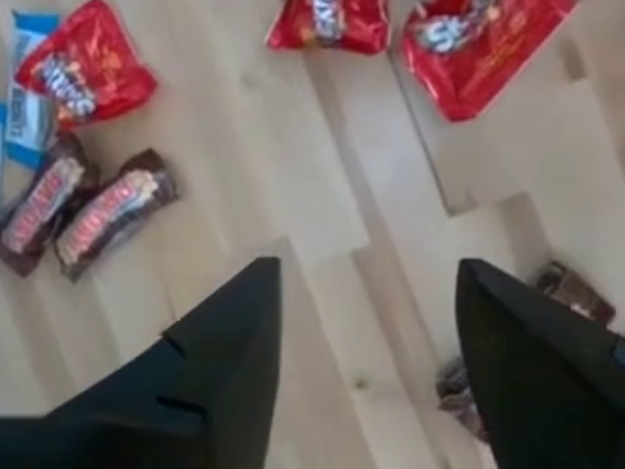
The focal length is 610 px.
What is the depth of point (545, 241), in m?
0.310
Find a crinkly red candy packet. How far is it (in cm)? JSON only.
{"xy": [81, 68], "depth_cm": 34.7}
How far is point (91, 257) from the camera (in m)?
0.364
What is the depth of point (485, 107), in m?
0.310
